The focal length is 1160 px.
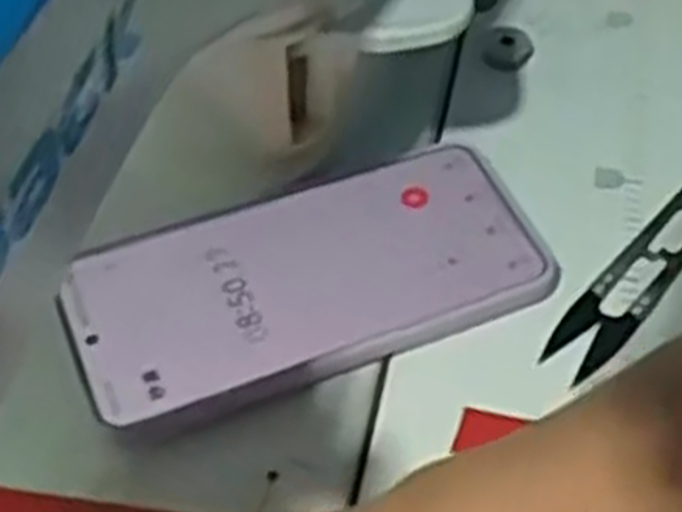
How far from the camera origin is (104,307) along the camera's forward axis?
0.393m

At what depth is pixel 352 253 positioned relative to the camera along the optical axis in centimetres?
40.9

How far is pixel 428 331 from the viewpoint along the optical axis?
1.284 ft

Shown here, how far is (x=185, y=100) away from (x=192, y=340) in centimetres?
8.5

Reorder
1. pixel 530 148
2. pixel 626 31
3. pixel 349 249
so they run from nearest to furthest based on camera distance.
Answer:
pixel 349 249
pixel 530 148
pixel 626 31

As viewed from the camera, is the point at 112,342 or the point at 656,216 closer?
the point at 112,342

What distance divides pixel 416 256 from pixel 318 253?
0.111ft

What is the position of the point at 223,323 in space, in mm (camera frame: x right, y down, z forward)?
(-37, 22, 390)

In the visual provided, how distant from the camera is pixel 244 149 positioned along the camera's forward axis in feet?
1.391

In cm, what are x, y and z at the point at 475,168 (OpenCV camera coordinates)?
(5.0, -3.3, 43.7)

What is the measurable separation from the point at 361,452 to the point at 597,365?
86 mm

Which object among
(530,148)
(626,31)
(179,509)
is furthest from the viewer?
(626,31)

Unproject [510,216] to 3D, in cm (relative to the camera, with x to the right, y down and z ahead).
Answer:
(6.1, -1.4, 41.9)

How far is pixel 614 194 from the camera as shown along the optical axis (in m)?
0.445

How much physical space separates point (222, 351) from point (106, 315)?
0.040 meters

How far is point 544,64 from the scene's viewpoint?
1.603 feet

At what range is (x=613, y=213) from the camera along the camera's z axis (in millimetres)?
439

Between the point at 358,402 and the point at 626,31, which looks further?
the point at 626,31

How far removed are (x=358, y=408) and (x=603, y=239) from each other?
0.116 m

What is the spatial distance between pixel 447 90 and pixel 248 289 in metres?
0.129

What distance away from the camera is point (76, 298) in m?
0.395

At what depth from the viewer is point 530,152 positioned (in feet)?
1.501

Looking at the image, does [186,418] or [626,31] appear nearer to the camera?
[186,418]
